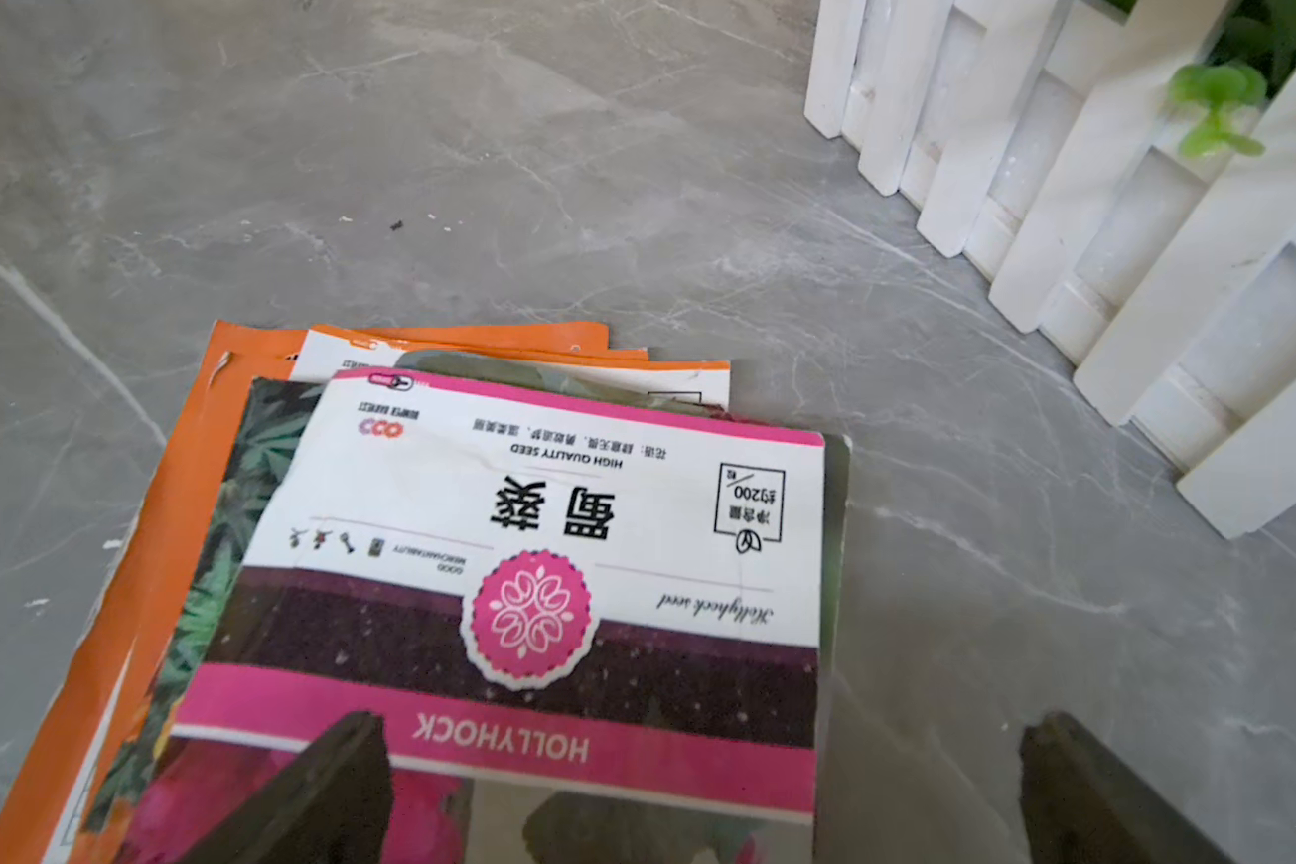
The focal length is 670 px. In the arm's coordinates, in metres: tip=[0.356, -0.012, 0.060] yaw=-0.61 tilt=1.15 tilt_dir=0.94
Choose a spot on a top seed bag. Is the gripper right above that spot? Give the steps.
Top seed bag: at (526, 571)
Going straight down, the gripper lands at: (688, 796)
Error right in the image ≈ -0.035 m
Error up in the image ≈ 0.038 m
Image right, in the arm's axes = (cos(yaw), sin(yaw)) = (cos(-0.61), sin(-0.61)) = (0.820, -0.573)
Image up, in the arm's axes = (-sin(yaw), cos(yaw)) = (0.573, 0.820)
Move = error right * image right + error up * image up = -0.035 * (0.820, -0.573) + 0.038 * (0.573, 0.820) = (-0.007, 0.051) m
Goal = tip + move = (0.356, -0.012) + (-0.007, 0.051) = (0.349, 0.039) m
Length of the move = sqrt((-0.007)^2 + 0.051^2) = 0.051 m
Lined up (within 0.02 m)? 0.051 >= 0.02, so no
